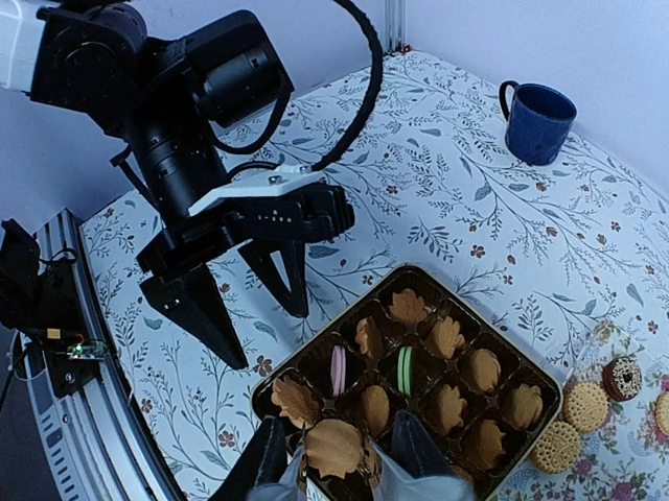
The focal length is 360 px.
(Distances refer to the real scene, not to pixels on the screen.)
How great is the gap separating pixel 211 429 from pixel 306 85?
2.005 ft

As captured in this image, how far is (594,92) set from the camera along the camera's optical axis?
0.418 metres

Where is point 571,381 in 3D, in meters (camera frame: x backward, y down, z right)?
(-0.268, 0.125, 0.221)

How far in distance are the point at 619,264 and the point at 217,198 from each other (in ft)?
1.421

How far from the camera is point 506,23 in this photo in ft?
1.547

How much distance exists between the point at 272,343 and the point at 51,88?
277mm

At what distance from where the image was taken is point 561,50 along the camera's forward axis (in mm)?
422

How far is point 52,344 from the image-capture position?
29.9 centimetres

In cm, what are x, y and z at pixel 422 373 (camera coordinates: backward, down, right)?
(-25.7, 9.6, 6.7)

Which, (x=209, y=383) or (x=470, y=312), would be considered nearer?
(x=470, y=312)

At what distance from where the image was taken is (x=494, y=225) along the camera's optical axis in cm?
38.1

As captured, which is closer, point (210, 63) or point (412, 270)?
point (210, 63)

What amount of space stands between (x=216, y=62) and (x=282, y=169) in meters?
0.084

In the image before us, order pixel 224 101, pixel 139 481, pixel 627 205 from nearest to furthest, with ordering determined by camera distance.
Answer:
pixel 224 101 → pixel 139 481 → pixel 627 205

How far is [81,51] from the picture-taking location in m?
0.139

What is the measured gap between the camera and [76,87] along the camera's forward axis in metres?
0.154

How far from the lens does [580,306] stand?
0.312 m

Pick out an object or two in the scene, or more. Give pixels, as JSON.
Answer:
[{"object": "golden flower cookie", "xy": [329, 439]}]
